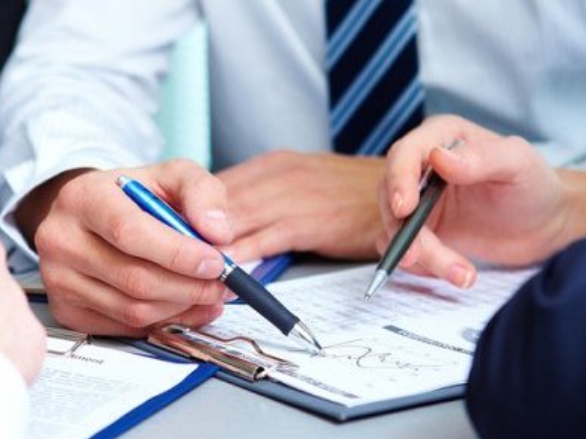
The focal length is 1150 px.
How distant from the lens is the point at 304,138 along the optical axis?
1.36m

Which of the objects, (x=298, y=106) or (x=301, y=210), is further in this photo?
(x=298, y=106)

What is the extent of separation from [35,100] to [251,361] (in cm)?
51

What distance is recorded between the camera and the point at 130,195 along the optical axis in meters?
0.77

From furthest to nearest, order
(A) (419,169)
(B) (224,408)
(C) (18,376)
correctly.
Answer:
(A) (419,169) → (B) (224,408) → (C) (18,376)

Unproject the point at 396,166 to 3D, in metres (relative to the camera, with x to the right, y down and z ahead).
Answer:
(0.08, -0.04, 0.84)

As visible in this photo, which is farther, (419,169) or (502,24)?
(502,24)

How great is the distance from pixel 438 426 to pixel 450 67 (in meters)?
0.68

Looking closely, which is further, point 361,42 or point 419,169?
point 361,42

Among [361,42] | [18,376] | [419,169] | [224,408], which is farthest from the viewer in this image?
[361,42]

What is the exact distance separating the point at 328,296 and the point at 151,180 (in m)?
0.16

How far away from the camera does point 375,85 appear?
122 centimetres

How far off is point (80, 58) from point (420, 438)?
2.31 ft

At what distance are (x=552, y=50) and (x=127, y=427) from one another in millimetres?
780

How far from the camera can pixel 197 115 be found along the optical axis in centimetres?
153

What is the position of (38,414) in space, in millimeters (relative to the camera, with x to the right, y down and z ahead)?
(-139, 107, 619)

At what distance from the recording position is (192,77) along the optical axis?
4.91 feet

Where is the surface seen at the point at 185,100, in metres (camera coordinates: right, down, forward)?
(-0.14, -0.16, 1.52)

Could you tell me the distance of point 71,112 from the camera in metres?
1.08

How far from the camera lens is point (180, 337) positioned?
2.48 feet

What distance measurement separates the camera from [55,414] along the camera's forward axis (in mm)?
622

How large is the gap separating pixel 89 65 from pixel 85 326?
49 centimetres

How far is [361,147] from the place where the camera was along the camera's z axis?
1.24 metres
